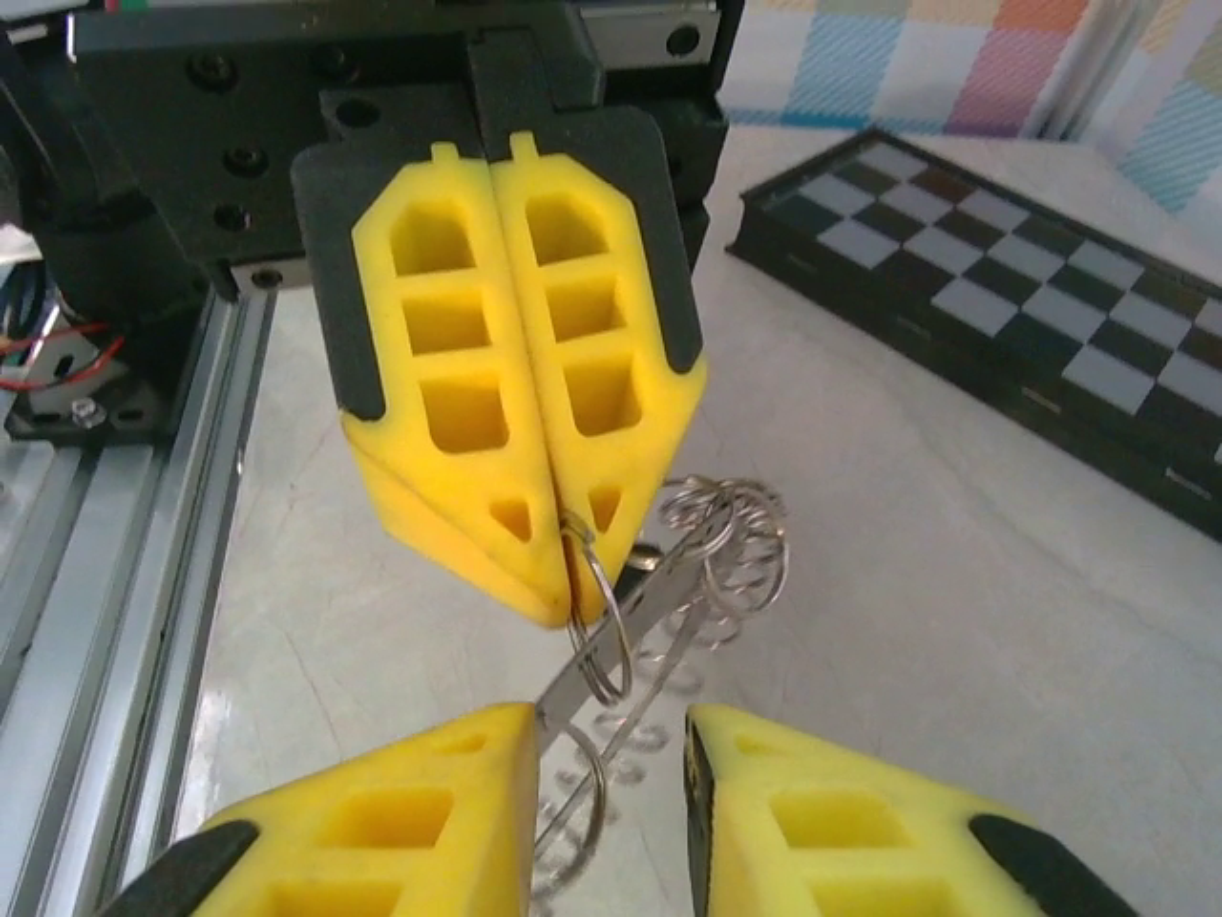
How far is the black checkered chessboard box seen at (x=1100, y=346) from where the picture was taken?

0.420 meters

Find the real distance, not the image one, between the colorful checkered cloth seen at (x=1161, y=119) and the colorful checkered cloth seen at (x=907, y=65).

0.222 meters

